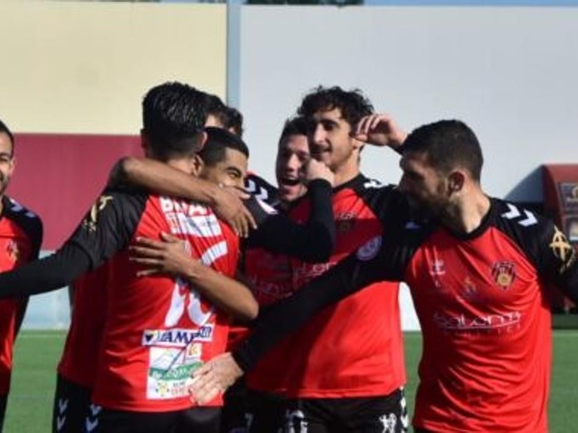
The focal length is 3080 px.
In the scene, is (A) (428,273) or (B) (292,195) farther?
(B) (292,195)

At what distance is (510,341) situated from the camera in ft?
37.6

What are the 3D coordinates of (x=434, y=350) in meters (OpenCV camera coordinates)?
(0.56, 0.51, 11.73)

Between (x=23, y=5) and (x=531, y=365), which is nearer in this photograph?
(x=531, y=365)

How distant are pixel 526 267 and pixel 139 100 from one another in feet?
149

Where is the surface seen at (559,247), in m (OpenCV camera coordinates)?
(1.00, 0.11, 11.33)

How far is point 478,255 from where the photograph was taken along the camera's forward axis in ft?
37.4

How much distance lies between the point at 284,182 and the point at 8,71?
42694 mm

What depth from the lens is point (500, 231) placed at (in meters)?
11.4

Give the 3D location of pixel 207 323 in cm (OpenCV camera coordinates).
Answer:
(-29, 38, 1080)

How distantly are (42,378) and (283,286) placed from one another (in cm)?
1760

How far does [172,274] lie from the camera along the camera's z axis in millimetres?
10475

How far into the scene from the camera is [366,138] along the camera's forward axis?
1278cm

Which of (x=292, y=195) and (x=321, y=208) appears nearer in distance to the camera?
(x=321, y=208)

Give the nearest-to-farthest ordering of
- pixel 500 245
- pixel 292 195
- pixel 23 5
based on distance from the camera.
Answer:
pixel 500 245, pixel 292 195, pixel 23 5

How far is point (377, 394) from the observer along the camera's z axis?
12.7 meters

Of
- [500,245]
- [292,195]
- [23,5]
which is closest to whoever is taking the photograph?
[500,245]

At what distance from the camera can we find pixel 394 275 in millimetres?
11674

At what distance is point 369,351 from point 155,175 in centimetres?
247

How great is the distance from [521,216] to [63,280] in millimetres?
2037

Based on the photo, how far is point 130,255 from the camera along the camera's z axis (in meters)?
10.5

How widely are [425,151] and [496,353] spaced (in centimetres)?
82

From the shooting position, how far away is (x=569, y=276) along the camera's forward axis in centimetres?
1136
